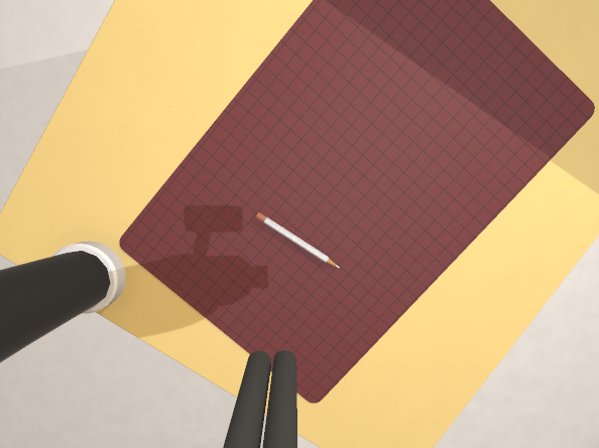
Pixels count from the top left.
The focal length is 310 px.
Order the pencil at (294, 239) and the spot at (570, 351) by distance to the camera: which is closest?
Comparing the pencil at (294, 239) with the spot at (570, 351), the nearer to the camera is the pencil at (294, 239).
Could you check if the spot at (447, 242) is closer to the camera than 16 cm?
no
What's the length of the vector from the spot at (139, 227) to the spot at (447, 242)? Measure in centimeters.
distance from the spot at (139, 227) to the spot at (447, 242) is roughly 39.3 cm
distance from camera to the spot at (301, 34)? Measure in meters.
The spot at (301, 34) lies at roughly 0.373 m from the camera.
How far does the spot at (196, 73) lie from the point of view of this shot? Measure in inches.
The depth of the spot at (196, 73) is 14.8 in.
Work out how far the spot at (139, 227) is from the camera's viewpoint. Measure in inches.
The spot at (139, 227) lies at roughly 15.4 in from the camera.
